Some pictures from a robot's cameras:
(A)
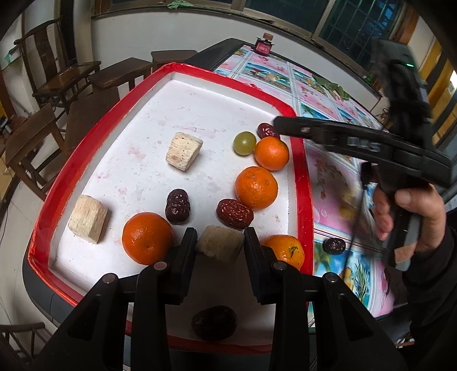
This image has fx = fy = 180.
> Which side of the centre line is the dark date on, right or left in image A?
right
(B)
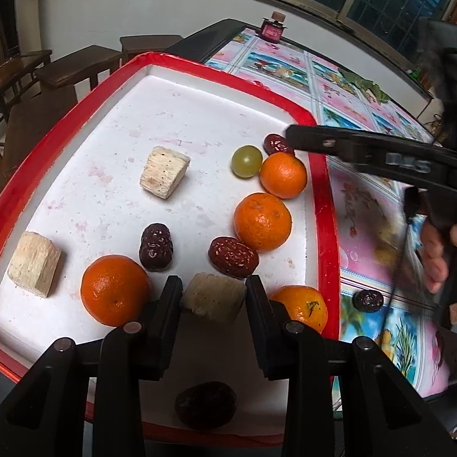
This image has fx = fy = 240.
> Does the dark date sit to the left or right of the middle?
right
